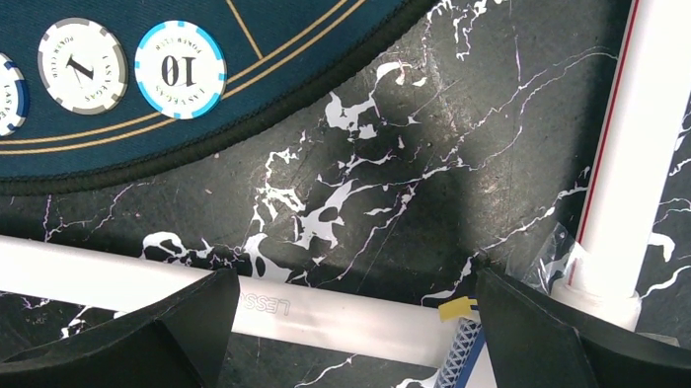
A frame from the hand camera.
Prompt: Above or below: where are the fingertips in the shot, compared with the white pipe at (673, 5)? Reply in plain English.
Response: In the shot, the fingertips are below the white pipe at (673, 5).

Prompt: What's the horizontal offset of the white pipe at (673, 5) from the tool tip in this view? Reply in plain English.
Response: The left/right displacement of the white pipe at (673, 5) relative to the tool tip is 0.11 m to the right.

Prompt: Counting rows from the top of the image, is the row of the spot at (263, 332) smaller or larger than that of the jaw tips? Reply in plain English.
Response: The row number is larger for the spot at (263, 332).

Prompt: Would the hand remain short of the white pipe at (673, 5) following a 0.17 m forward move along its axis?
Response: No.

